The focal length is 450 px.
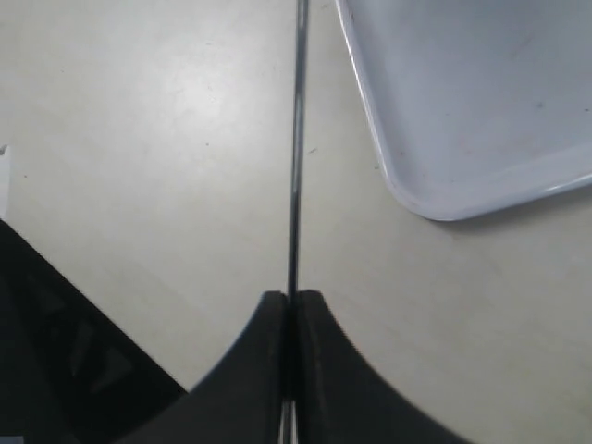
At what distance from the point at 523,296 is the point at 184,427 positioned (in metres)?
0.182

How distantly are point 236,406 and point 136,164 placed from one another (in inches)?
11.12

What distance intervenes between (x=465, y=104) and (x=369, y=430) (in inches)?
7.71

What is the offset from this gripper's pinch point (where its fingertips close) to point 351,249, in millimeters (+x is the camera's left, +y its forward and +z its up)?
(-31, 121, 8)

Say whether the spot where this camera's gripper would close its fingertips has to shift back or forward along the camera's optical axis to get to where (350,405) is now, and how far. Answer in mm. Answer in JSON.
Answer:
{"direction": "back", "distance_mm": 52}

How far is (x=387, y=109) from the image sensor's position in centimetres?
24.2

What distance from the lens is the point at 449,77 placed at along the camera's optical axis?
23.1 cm

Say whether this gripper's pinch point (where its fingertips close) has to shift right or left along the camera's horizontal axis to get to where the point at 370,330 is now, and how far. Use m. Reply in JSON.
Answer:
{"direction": "right", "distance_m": 0.039}

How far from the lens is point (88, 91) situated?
360mm

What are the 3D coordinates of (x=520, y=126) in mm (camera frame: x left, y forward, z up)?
(-104, 212, 36)

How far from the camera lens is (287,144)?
27.0 centimetres

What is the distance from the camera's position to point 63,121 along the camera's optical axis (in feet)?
1.207

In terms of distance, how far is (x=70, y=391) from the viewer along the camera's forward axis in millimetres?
338

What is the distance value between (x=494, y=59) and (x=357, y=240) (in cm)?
11.1

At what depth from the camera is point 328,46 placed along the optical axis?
26.7 cm

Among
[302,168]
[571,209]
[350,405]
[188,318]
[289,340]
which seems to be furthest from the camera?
[188,318]

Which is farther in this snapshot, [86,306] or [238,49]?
[86,306]

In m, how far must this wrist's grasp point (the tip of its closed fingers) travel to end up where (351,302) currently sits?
0.122

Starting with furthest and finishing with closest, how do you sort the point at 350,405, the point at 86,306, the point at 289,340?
the point at 86,306, the point at 289,340, the point at 350,405

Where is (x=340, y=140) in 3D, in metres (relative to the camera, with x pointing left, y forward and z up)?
(-0.026, 0.254, 0.035)

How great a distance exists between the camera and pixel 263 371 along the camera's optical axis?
79mm

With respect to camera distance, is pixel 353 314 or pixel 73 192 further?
pixel 73 192

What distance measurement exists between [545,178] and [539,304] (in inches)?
2.17

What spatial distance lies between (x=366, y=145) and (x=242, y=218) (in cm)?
8.6

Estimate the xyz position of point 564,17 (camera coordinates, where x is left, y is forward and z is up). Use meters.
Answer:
(-0.124, 0.211, 0.086)

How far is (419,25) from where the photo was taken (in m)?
0.243

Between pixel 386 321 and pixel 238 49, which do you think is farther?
pixel 238 49
